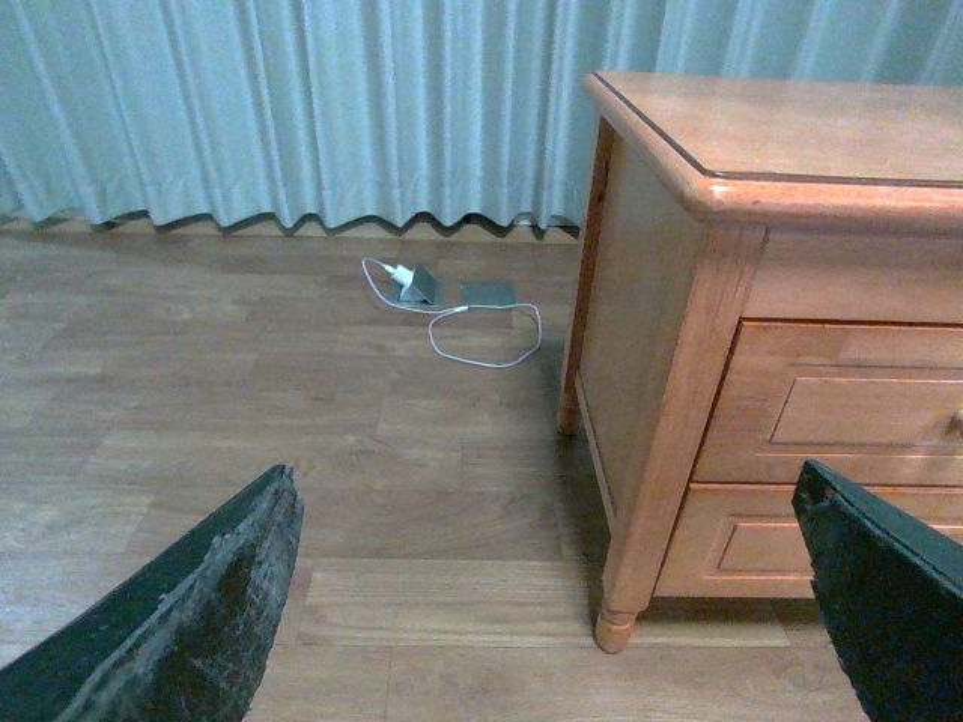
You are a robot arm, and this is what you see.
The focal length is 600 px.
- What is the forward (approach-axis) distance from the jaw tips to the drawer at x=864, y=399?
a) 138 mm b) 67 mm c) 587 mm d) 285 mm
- d) 285 mm
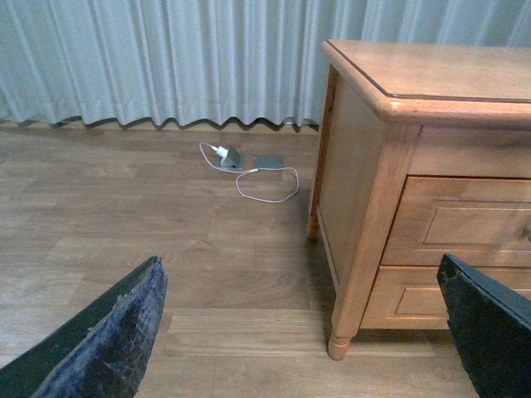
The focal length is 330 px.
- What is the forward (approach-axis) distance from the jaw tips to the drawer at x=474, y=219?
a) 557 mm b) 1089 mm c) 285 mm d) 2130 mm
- c) 285 mm
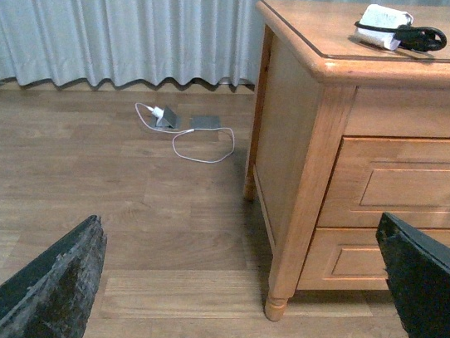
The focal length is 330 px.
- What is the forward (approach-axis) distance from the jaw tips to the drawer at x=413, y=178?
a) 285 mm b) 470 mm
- a) 285 mm
